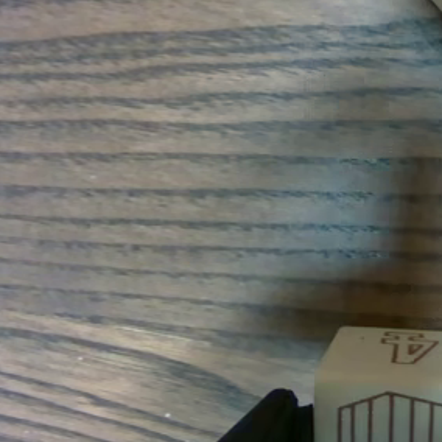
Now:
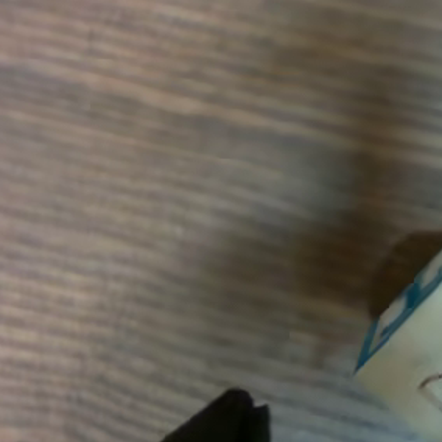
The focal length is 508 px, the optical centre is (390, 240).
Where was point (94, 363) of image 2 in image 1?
out of view
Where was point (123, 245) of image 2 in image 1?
out of view
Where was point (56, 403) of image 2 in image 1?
out of view
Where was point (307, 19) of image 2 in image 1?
out of view
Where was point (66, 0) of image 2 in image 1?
out of view
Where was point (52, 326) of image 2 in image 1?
out of view
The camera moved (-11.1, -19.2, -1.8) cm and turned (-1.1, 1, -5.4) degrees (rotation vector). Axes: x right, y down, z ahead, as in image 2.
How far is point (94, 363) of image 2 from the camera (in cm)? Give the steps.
Match in image 1: out of view, so can't triangulate
Estimated depth ≈ 12.4 cm
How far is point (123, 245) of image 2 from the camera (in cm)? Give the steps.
Match in image 1: out of view, so can't triangulate
Estimated depth ≈ 12.0 cm
